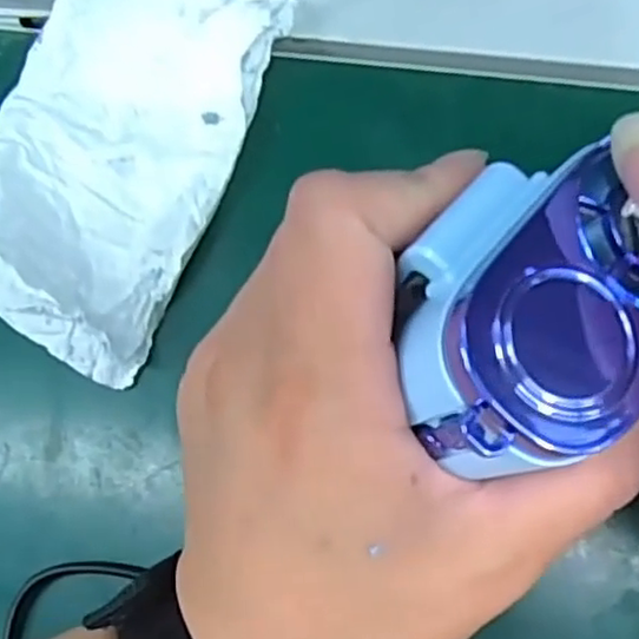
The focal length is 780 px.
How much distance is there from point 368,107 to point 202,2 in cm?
6.5

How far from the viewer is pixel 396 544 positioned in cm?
14.6

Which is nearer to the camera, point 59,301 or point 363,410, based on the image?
point 363,410

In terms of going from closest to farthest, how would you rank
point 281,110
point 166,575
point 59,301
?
point 166,575
point 59,301
point 281,110

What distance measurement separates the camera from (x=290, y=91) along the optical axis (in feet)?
0.89

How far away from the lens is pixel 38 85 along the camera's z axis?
0.906ft

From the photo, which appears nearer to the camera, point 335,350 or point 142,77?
point 335,350

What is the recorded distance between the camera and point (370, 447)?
14.2 centimetres

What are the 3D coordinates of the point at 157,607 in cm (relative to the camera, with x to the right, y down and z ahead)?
(-3.7, 6.6, 17.3)

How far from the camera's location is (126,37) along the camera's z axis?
10.72 inches

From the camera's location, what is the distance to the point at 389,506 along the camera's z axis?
0.14 meters

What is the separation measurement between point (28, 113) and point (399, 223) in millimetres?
174

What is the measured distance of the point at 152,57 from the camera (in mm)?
274

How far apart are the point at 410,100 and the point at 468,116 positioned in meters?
0.02

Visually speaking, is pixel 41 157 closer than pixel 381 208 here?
No

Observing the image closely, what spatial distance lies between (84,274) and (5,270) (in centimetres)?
2.6

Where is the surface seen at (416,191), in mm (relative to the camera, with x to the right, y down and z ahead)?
(19, -25, 156)

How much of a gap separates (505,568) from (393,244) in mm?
68

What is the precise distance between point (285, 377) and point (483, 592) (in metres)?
0.06

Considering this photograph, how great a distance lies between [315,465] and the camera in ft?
0.47

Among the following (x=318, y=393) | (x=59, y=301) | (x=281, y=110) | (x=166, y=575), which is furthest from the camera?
(x=281, y=110)

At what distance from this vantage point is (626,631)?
23.4 cm

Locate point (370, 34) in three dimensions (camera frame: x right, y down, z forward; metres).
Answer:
(0.017, -0.094, 0.269)
